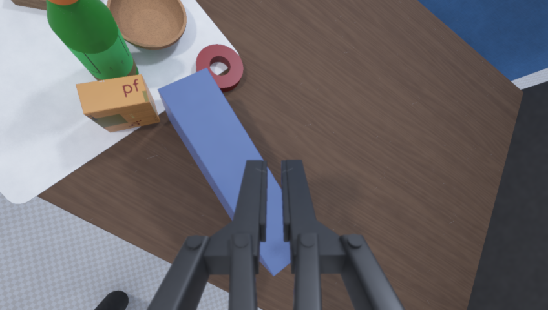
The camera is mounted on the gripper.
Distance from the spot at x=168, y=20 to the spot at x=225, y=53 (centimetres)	10 cm
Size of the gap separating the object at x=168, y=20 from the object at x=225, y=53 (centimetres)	3 cm
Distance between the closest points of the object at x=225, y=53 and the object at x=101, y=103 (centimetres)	7 cm
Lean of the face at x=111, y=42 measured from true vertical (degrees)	0 deg
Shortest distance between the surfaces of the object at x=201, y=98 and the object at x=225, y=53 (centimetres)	2 cm
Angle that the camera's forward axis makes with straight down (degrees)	19 deg
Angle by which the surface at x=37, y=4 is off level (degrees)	90 deg
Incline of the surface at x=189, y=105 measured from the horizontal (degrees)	0 deg
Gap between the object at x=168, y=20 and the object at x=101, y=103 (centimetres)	7 cm
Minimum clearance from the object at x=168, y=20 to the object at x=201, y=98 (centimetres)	9 cm
